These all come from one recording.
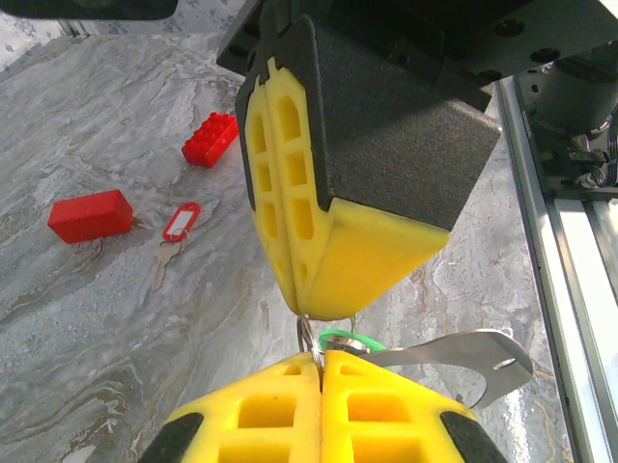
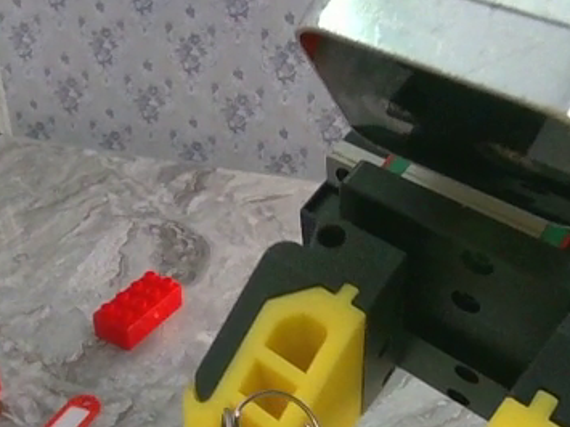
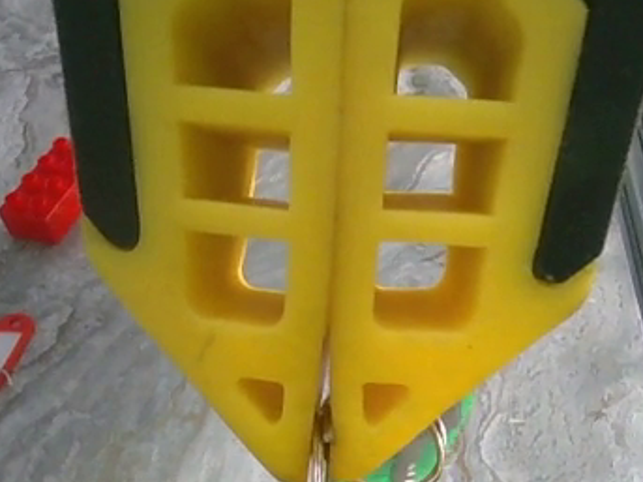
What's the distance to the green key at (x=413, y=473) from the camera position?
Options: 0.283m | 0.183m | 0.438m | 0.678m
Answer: 0.283m
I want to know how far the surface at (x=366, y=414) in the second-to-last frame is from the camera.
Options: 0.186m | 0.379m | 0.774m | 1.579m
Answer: 0.379m
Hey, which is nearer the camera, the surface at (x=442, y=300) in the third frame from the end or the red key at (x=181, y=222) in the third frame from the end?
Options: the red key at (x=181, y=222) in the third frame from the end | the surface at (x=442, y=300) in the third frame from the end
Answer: the surface at (x=442, y=300) in the third frame from the end
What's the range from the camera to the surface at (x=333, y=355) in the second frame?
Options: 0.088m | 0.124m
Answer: 0.124m
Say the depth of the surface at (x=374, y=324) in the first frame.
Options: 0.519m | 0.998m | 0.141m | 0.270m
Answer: 0.270m
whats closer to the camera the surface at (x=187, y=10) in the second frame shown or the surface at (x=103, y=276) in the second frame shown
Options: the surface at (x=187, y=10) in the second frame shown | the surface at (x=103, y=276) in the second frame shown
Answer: the surface at (x=103, y=276) in the second frame shown
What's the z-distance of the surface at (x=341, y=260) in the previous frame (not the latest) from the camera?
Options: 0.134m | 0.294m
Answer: 0.134m
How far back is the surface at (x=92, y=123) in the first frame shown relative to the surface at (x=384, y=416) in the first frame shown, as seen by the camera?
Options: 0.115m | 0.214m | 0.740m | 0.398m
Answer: 0.398m
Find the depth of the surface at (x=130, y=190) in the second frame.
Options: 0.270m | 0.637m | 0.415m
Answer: 0.637m
